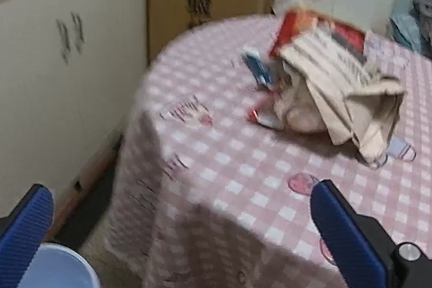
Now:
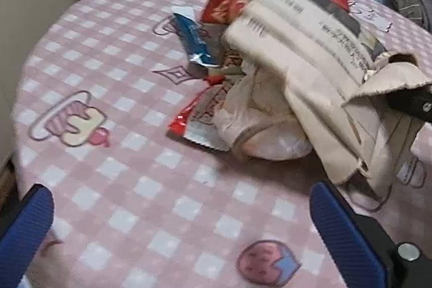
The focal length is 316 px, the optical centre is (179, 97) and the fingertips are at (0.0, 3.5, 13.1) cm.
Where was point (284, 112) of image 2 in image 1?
[308, 97]
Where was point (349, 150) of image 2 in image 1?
[344, 124]
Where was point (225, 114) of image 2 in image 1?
[281, 104]
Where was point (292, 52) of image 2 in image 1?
[314, 65]
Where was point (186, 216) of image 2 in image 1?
[258, 158]
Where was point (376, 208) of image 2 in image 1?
[373, 167]
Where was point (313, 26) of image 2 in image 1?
[332, 54]
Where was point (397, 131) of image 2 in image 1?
[386, 122]
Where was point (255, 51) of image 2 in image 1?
[293, 62]
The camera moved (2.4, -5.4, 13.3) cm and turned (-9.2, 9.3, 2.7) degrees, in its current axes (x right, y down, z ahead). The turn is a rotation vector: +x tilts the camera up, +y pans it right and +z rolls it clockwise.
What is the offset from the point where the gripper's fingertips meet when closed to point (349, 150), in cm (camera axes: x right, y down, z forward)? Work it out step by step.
Match in image 1: (344, 124)
Lens distortion: large, but it mostly cancels out here
Corrected for the turn = (344, 124) rotated by (9.2, -9.3, -2.7) degrees = (283, 67)
Parallax in y = 67 - 150 = -83 px
Pixels from centre = 67 - 97 = -30 px
Depth = (focal length · move down - pixels from centre · move ahead) / parallax = (316 · (-5.4) - (-30) · 13.3) / (-83) = (-1706.4 - (-399)) / (-83) = -1307.4 / (-83) = 15.8 cm
Right of the camera ≈ 9.5 cm
Down from the camera ≈ 3.0 cm
Offset = (right, down, depth) - fingertips = (9.5, 3.0, 15.8) - (0.0, 3.5, 13.1) = (9.5, -0.5, 2.7) cm
Is that point where the fingertips would close? no
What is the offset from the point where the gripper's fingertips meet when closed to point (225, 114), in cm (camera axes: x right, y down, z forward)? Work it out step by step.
Match in image 1: (281, 104)
Lens distortion: small
Corrected for the turn = (281, 104) rotated by (9.2, -9.3, -2.7) degrees = (226, 50)
Parallax in y = 50 - 114 = -64 px
Pixels from centre = 50 - 97 = -47 px
Depth = (focal length · move down - pixels from centre · move ahead) / parallax = (316 · (-5.4) - (-47) · 13.3) / (-64) = (-1706.4 - (-625.1)) / (-64) = -1081.3 / (-64) = 16.9 cm
Right of the camera = (x - centre x) · depth / focal length = (225 - 179) · 16.9 / 316 = 2.5 cm
Down from the camera = (y - centre y) · depth / focal length = (114 - 97) · 16.9 / 316 = 0.9 cm
Offset = (right, down, depth) - fingertips = (2.5, 0.9, 16.9) - (0.0, 3.5, 13.1) = (2.5, -2.6, 3.8) cm
Is that point where the fingertips would close? no
